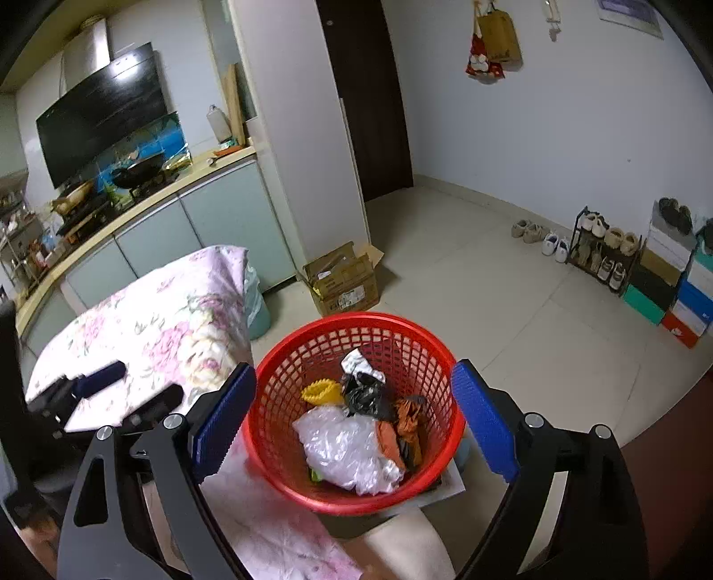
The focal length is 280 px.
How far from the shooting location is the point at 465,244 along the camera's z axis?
4.885ft

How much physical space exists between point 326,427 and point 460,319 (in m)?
0.97

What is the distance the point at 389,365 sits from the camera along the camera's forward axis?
0.33m

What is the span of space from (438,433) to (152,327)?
1.339 ft

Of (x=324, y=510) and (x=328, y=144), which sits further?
(x=328, y=144)

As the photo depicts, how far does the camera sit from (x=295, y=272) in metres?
1.48

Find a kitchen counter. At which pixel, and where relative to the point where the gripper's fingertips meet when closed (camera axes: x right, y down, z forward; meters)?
(133,209), offset (-0.941, -0.391, 0.722)

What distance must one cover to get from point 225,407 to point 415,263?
1.43 m

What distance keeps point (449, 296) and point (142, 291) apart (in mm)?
1163

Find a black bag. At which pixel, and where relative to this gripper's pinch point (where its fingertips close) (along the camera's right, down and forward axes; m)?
(366, 395), offset (0.012, 0.073, 0.151)

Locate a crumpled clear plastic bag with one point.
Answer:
(347, 446)

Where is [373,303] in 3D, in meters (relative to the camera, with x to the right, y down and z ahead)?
(0.090, 0.048, 1.253)

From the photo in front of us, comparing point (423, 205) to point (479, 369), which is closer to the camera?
point (479, 369)

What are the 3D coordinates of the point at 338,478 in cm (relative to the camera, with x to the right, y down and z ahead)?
(-1.6, 18.5, 23.0)

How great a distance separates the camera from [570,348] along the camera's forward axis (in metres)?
0.84

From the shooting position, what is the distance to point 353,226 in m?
1.19

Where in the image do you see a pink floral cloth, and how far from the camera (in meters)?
(155, 321), 0.343 meters

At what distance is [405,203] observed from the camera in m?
2.03

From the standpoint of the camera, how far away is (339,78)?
152.5 cm

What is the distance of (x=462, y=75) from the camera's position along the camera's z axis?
1281 mm

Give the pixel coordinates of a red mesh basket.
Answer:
(356,321)

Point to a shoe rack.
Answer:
[601,254]

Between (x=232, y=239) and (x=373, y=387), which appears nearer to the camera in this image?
(x=373, y=387)
